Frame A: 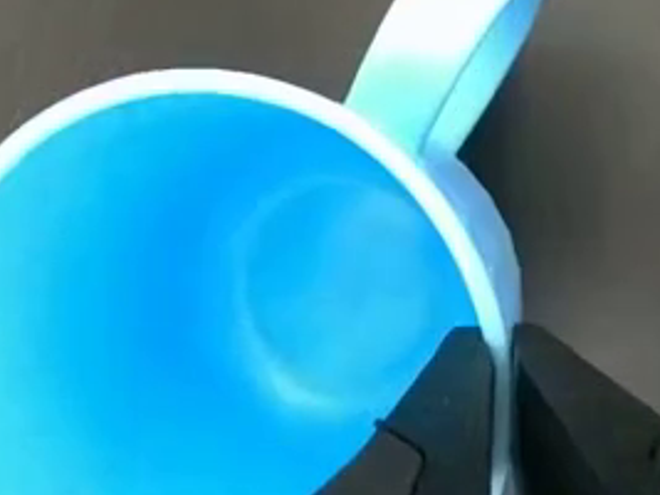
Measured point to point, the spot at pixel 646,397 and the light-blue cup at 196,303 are 12 centimeters apart.
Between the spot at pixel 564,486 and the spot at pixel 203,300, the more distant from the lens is the spot at pixel 203,300.
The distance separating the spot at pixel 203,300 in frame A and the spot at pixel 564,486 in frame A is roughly 10 centimeters.
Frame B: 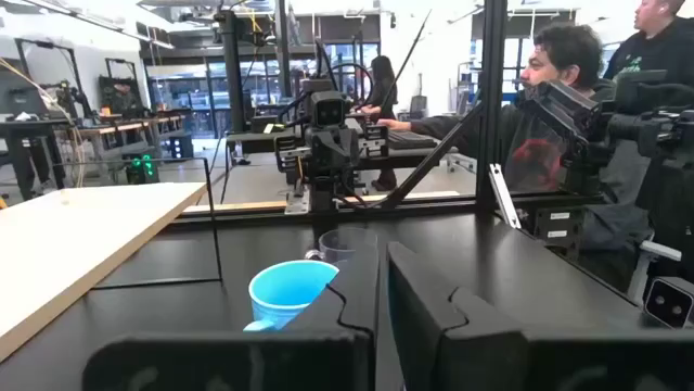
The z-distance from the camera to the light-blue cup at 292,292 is 36 centimeters.
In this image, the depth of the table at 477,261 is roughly 54 centimeters.
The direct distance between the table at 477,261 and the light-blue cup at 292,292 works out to 32 centimeters.
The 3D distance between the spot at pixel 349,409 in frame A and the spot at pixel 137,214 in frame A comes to 6 centimeters.
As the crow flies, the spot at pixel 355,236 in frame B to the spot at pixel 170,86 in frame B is 487 centimeters.
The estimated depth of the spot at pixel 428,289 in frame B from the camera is 7 centimeters.
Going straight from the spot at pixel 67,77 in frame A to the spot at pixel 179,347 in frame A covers 10 centimeters.
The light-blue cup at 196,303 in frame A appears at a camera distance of 16 centimeters.
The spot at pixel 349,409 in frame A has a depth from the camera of 16 centimeters.
